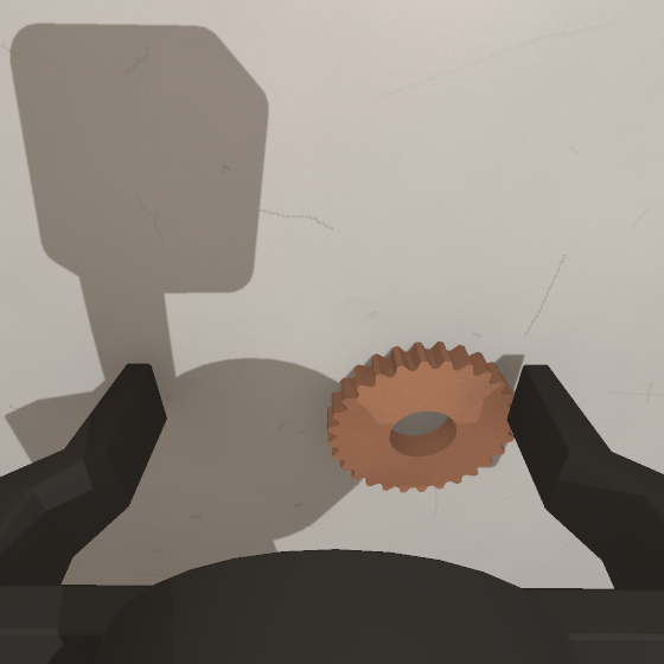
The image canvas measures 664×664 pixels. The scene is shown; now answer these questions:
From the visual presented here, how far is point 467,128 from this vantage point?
7.7 cm

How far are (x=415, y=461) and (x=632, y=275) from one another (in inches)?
2.61

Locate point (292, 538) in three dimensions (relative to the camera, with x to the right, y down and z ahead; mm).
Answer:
(-13, 69, 150)

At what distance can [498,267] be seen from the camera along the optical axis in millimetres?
93

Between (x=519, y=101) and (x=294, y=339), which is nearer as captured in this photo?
(x=519, y=101)

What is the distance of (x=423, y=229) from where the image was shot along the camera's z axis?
0.088m

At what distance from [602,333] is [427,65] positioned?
0.072 meters

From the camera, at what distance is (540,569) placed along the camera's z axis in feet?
0.555

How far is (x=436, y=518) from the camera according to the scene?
146 mm

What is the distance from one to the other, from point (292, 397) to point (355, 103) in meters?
0.068

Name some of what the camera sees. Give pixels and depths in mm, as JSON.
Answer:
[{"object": "gear", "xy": [415, 391], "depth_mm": 103}]

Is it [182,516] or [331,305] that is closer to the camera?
[331,305]

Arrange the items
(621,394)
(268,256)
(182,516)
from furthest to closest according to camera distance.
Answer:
(182,516) > (621,394) > (268,256)

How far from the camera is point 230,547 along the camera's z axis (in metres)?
0.152

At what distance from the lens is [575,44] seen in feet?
0.232

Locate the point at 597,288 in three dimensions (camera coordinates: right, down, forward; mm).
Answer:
(57, -9, 97)

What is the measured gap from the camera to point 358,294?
0.096 metres

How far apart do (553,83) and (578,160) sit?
15 millimetres
